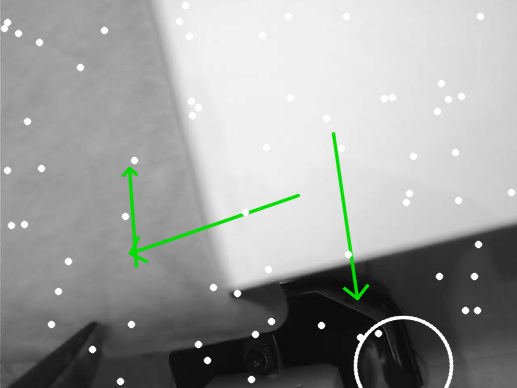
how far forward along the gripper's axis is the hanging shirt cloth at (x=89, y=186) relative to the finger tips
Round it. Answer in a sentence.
In the gripper's forward direction, the gap from the tips to the hanging shirt cloth at (x=89, y=186) measures 1 in.
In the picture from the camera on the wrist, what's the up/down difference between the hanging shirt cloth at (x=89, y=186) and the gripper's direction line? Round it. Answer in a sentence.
According to the wrist camera, the hanging shirt cloth at (x=89, y=186) sits relative to the claw's center line at 1 in up.
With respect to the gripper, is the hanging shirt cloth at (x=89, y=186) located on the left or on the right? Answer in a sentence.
To reach the hanging shirt cloth at (x=89, y=186), the hand has to go left.
